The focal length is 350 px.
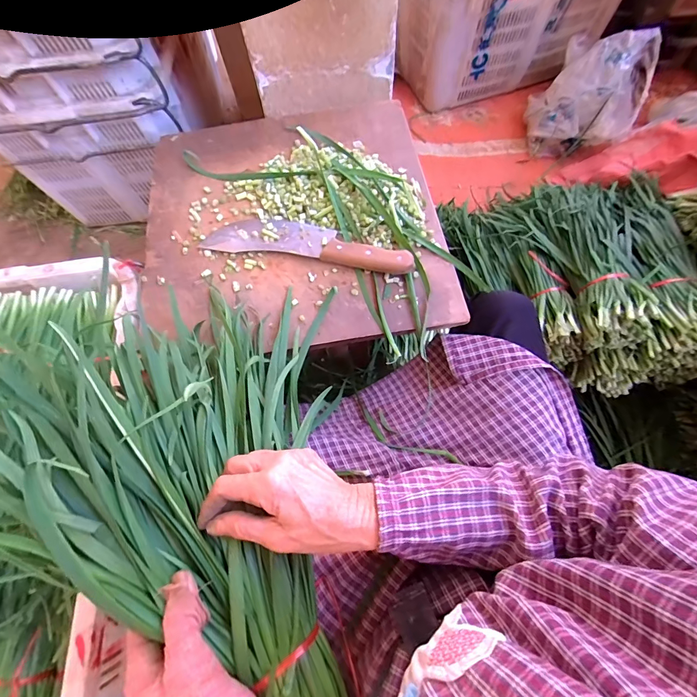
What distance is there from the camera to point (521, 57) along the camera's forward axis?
102.2cm

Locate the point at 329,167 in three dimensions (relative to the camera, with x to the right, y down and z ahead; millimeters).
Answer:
(-28, -269, 519)

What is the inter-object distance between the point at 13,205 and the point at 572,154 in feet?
5.512

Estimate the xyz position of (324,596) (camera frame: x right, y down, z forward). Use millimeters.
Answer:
(-25, 263, 372)

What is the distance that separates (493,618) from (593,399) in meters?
0.654

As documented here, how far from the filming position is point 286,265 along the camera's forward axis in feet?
1.600

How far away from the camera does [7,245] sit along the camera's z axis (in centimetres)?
105.5

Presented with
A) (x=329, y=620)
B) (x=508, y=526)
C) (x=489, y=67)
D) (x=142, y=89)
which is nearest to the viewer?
(x=508, y=526)

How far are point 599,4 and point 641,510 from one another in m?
1.321

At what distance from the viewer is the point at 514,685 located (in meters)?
0.159

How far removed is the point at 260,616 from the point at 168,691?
74 mm

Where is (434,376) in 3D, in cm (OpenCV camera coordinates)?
(12.2, 4.0, 49.7)

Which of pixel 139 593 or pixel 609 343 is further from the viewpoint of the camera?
pixel 609 343

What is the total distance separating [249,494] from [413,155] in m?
0.526

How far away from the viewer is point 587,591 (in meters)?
0.210

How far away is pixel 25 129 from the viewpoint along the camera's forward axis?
2.377ft

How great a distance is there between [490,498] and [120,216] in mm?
1160

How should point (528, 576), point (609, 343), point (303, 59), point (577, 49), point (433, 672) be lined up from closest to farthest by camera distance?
point (433, 672)
point (528, 576)
point (609, 343)
point (303, 59)
point (577, 49)

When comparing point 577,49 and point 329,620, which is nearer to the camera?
point 329,620

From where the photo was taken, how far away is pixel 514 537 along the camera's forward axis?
284 mm

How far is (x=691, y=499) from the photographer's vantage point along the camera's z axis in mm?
257

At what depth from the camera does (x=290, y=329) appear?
1.460ft

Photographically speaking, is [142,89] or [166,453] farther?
[142,89]
